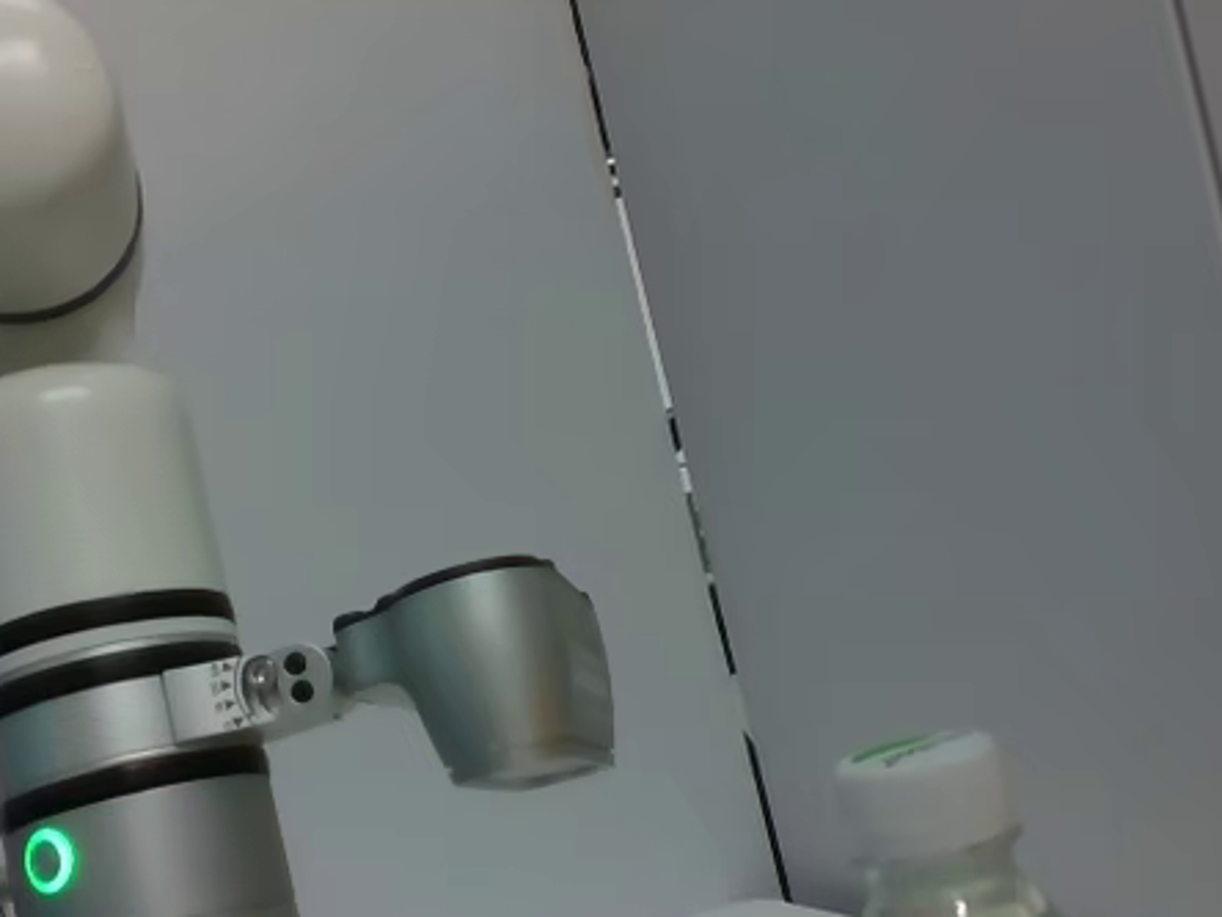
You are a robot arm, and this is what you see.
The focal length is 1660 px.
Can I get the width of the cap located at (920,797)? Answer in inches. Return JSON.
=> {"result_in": 1.2}
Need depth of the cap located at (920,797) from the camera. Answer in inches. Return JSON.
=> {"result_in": 12.5}
